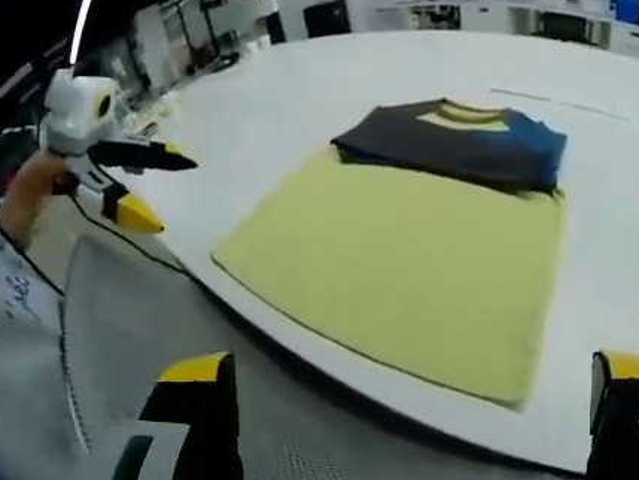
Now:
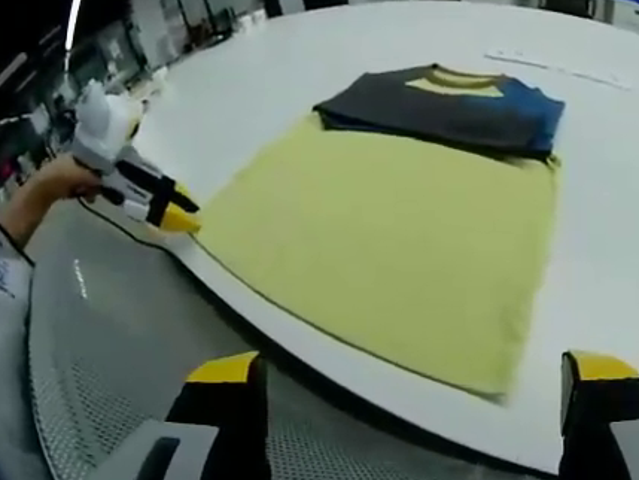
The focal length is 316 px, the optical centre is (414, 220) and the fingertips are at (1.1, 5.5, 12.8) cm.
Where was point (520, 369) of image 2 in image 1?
[535, 380]
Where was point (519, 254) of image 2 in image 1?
[530, 278]
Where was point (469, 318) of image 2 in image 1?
[487, 336]
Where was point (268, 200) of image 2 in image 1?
[293, 230]
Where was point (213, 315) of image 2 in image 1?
[243, 339]
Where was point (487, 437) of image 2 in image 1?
[506, 440]
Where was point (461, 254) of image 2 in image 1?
[477, 280]
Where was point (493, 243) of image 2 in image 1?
[506, 270]
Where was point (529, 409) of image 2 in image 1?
[545, 414]
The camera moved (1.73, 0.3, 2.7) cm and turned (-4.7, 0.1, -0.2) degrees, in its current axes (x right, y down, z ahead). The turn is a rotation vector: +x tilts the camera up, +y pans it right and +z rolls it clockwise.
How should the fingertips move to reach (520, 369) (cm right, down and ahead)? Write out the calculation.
Same point in image 1: (535, 380)
Lens distortion: too large to triangulate
Depth ≈ 18.3 cm
Right of the camera ≈ 7.0 cm
Down from the camera ≈ 9.9 cm
Offset = (right, down, depth) - fingertips = (7.0, 9.9, 18.3) - (1.1, 5.5, 12.8) = (5.9, 4.4, 5.5) cm
Would closing now pinch that exact spot? no
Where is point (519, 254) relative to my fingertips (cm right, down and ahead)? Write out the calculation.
Same point in image 1: (530, 278)
Lens distortion: small
Corrected for the turn = (530, 278) rotated by (4.7, -0.1, 0.2) degrees = (528, 252)
Disparity in x = 528 - 519 = 9 px, too small to triangulate
Depth ≈ 24.2 cm
Right of the camera ≈ 8.4 cm
Down from the camera ≈ 2.7 cm
Offset = (right, down, depth) - fingertips = (8.4, 2.7, 24.2) - (1.1, 5.5, 12.8) = (7.3, -2.8, 11.4) cm
Would closing now pinch that exact spot? no
